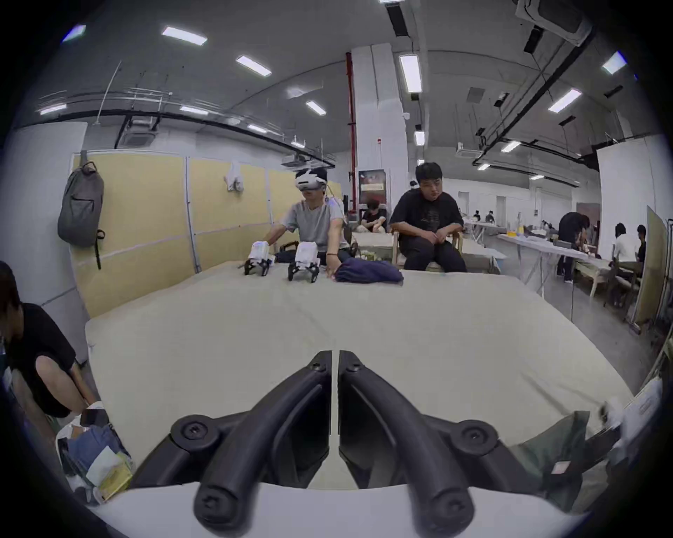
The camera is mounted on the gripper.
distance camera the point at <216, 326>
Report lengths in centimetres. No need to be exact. about 56 centimetres
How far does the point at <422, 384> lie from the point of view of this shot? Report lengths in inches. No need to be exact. about 13 inches
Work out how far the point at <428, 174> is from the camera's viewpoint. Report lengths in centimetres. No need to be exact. about 118 centimetres
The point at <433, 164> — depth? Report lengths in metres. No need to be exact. about 1.19 metres
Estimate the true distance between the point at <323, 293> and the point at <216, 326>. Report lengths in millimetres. about 430 millimetres
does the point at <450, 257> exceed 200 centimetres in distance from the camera nope
